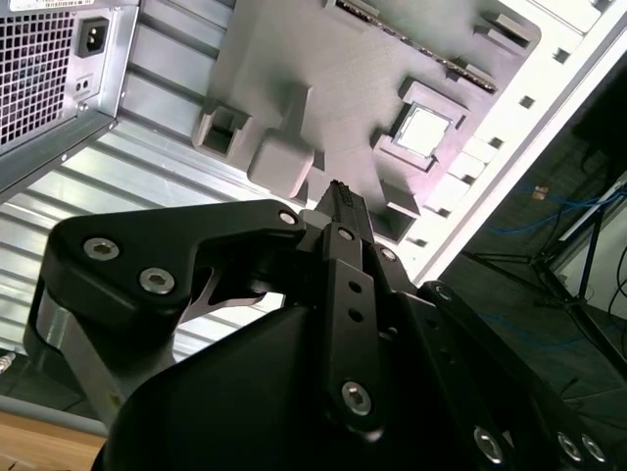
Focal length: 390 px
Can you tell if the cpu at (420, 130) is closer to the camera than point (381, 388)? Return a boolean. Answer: False
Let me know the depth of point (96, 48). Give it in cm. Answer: 27 cm
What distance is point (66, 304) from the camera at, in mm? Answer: 75 mm
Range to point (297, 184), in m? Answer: 0.21 m
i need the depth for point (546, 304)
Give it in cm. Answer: 155 cm
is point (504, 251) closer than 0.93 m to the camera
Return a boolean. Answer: False
